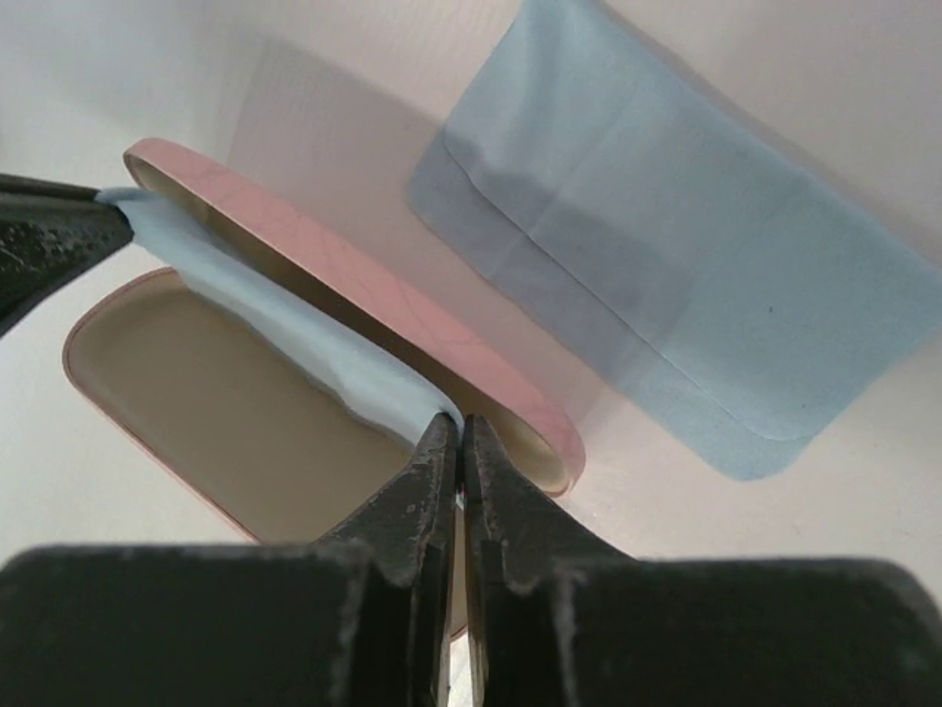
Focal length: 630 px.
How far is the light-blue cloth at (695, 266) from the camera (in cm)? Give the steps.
True size: about 13.7 cm
Endpoints: (467, 91), (858, 392)
Size in pixels = sqrt((858 - 467)^2 + (392 - 91)^2) = 493 px
Depth = focal length * true size / size in pixels = 630 * 13.7 / 493 = 17.5 cm
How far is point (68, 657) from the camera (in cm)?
3.0
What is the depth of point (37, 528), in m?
0.296
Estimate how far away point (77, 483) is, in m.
0.281
